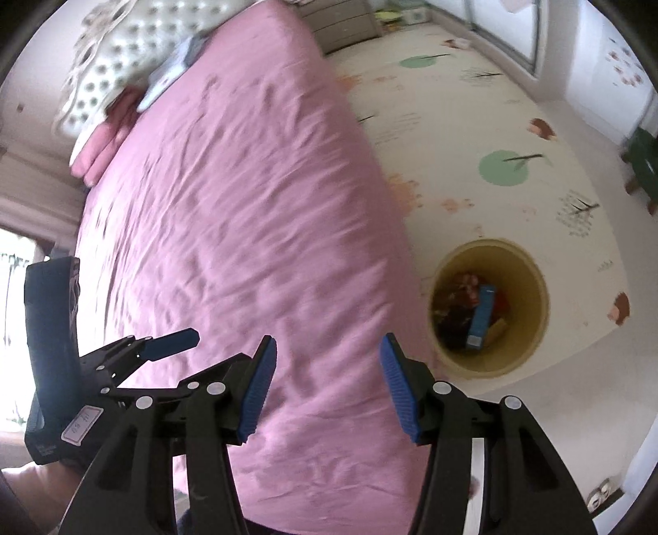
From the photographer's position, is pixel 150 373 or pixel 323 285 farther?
pixel 150 373

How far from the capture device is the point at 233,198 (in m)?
0.38

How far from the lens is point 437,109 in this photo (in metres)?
0.80

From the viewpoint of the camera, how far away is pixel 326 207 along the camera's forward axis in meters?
0.32

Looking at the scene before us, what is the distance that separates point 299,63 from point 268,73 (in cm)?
8.3

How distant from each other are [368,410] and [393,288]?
13.6 centimetres

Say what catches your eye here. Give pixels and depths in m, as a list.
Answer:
- cream patterned floor mat (472, 136): 0.732 m
- blue box (482, 317): 0.576 m

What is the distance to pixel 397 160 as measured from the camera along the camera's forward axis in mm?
833

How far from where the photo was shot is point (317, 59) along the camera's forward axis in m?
0.44

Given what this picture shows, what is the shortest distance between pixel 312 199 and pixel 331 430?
28.6 centimetres

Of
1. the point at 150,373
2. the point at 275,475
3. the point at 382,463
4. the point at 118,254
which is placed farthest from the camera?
the point at 118,254

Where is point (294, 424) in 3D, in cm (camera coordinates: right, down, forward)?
(-4.0, 17.6, 26.2)

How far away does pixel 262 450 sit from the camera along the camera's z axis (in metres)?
0.27

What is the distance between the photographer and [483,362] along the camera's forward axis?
496 mm

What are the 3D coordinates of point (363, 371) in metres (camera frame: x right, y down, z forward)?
(0.038, 0.099, 0.251)

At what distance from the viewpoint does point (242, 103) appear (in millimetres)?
444

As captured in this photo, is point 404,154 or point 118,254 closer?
point 118,254

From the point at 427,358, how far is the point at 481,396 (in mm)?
548
